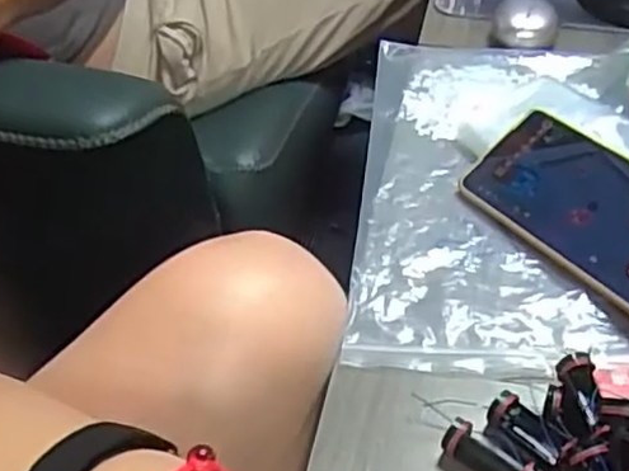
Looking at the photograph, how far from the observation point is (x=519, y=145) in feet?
1.571

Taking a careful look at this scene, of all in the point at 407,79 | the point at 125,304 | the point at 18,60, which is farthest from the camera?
the point at 18,60

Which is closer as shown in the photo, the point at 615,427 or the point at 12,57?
the point at 615,427

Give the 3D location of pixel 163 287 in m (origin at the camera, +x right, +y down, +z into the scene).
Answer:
(-0.068, 0.024, 0.368)

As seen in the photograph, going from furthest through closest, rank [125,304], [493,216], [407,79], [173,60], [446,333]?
[173,60] → [407,79] → [493,216] → [446,333] → [125,304]

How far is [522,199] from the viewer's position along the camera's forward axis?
45.7 cm

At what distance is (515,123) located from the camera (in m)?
0.491

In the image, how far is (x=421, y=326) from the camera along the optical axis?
0.409 metres

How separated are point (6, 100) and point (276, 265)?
566mm

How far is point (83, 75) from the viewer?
888mm

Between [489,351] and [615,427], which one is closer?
[615,427]

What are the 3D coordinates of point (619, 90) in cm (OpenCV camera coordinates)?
(22.2, -10.6, 54.5)

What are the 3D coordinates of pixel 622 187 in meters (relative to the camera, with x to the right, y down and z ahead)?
(0.175, -0.027, 0.427)

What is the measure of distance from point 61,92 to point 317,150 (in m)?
0.962

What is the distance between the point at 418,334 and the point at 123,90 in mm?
582

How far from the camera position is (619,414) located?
32.8 centimetres

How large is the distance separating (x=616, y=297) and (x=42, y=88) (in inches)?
26.36

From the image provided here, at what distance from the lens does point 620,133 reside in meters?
0.472

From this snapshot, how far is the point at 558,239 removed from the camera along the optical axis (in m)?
0.433

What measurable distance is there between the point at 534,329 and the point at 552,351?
0.66 inches

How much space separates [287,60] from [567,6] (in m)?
0.574

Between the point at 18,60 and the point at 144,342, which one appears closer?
the point at 144,342

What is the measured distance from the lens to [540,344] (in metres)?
0.391
